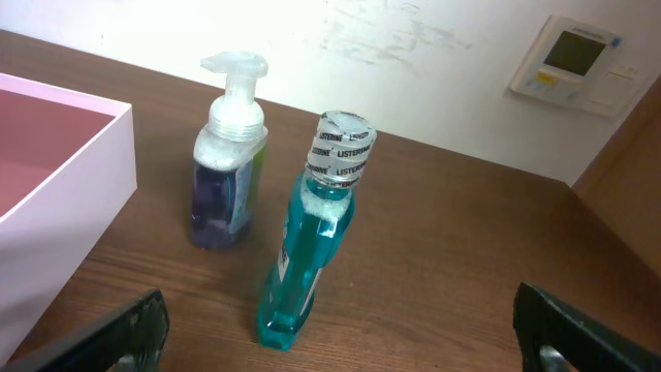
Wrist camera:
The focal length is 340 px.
| fingertips → the blue mouthwash bottle at pixel <320, 211> | 91 millimetres |
